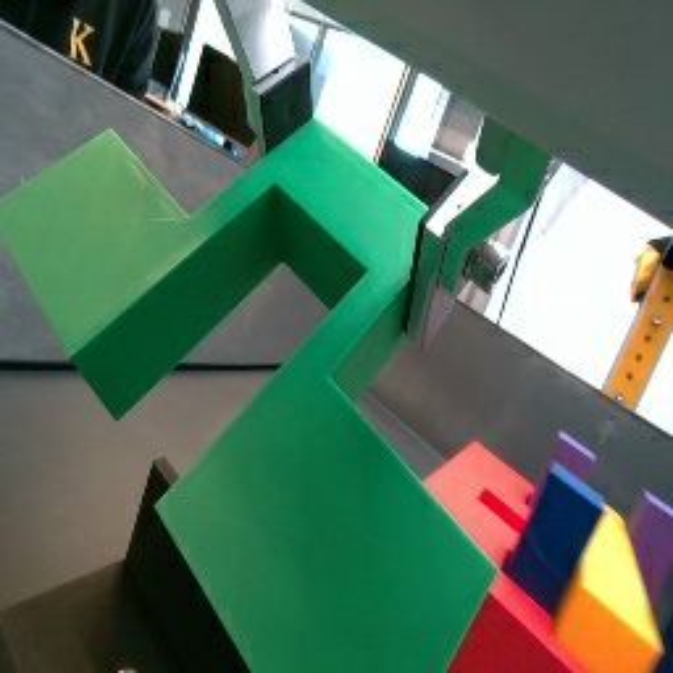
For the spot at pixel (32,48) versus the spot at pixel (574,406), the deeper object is the spot at pixel (574,406).
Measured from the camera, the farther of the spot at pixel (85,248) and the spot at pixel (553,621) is the spot at pixel (553,621).
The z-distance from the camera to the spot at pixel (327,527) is 8.9 cm.
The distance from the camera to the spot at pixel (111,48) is 72.8 cm.
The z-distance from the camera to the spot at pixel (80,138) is 34.2 cm.
